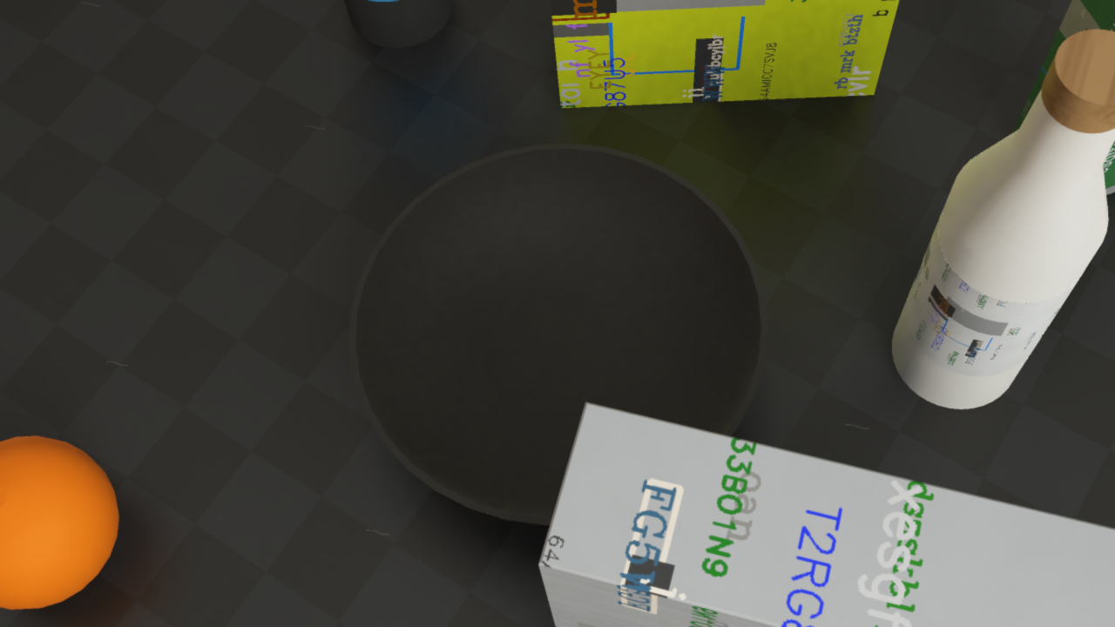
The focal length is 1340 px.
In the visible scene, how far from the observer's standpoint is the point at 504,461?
627 mm

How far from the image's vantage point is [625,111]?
717mm

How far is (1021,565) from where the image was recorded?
15.55 inches

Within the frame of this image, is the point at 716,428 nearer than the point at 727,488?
No

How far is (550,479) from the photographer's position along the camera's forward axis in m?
0.619

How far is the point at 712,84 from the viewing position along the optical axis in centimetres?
70.1

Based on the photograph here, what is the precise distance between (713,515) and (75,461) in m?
0.318

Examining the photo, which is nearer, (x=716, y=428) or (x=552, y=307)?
(x=716, y=428)

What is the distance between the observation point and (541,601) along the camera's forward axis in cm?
60.6

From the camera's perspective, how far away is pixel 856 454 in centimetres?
62.7

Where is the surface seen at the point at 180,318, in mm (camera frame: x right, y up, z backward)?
(-191, -2, -679)

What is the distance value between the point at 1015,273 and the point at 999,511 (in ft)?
0.452

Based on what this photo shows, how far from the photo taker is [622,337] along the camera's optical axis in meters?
0.656

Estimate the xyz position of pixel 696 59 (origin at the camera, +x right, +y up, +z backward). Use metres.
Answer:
(0.071, 0.129, -0.681)

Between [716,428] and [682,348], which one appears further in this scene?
[682,348]

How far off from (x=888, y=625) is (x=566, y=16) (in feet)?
1.186

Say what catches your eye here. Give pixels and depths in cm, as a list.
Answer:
- bottle (1013, 237): 50.0 cm

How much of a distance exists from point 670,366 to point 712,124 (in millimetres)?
144
